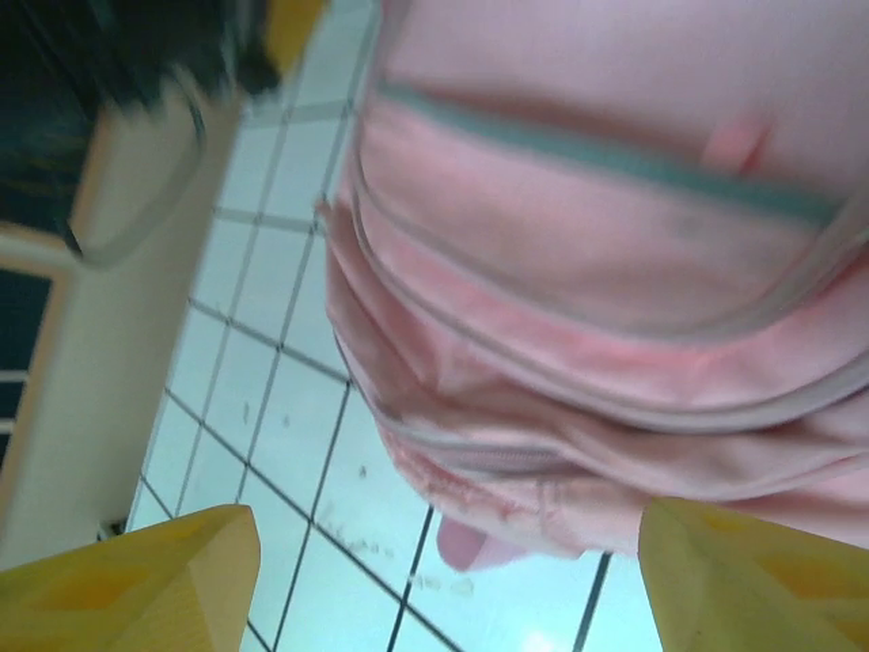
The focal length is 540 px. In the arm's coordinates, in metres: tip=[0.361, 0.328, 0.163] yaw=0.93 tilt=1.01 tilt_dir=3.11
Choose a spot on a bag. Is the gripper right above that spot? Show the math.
Bag: at (599, 216)
Where the gripper would land: (648, 514)
Error right in the picture ~ -0.002 m
Error up in the picture ~ 0.095 m
Picture right, in the arm's axes = (cos(yaw), sin(yaw)) = (cos(0.93), sin(0.93)) = (0.598, 0.802)
Picture up, in the arm's axes = (-sin(yaw), cos(yaw)) = (-0.802, 0.598)
Move = error right * picture right + error up * picture up = -0.002 * (0.598, 0.802) + 0.095 * (-0.802, 0.598) = (-0.077, 0.055) m
New position = tip + move = (0.361, 0.328) + (-0.077, 0.055) = (0.284, 0.383) m
Length of the move = sqrt((-0.077)**2 + 0.055**2) = 0.095 m
Lined up (within 0.02 m)? 0.095 >= 0.02, so no
